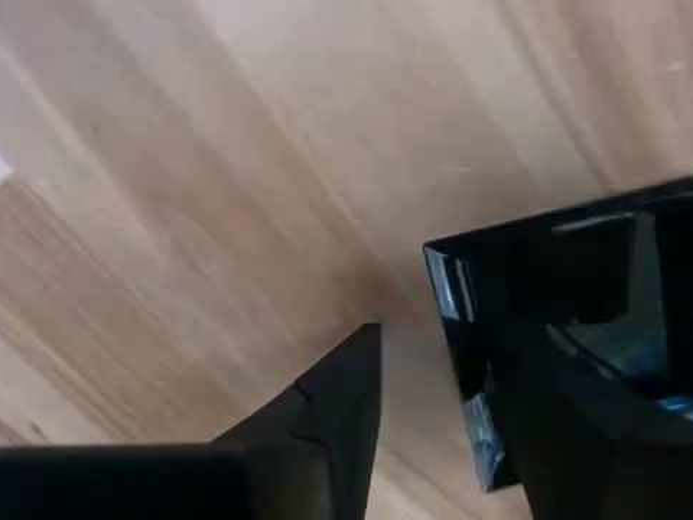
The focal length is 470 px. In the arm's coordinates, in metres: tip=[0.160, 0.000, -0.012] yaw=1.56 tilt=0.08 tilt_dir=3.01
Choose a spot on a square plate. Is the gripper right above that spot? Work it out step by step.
Square plate: at (607, 318)
Where the gripper would land: (440, 330)
Offset right in the picture ≈ 0.040 m
Offset up in the picture ≈ 0.004 m
Picture right, in the arm's axes = (cos(yaw), sin(yaw)) = (cos(1.56), sin(1.56)) = (0.011, 1.000)
Picture up, in the arm's axes = (-sin(yaw), cos(yaw)) = (-1.000, 0.011)
Move = offset right × picture right + offset up × picture up = 0.040 × (0.011, 1.000) + 0.004 × (-1.000, 0.011) = (-0.004, 0.040) m
Target = tip + move = (0.160, 0.000) + (-0.004, 0.040) = (0.156, 0.040) m
Length of the move = √((-0.004)² + 0.040²) = 0.040 m
Lined up (within 0.02 m)? 0.040 ≥ 0.02, so no
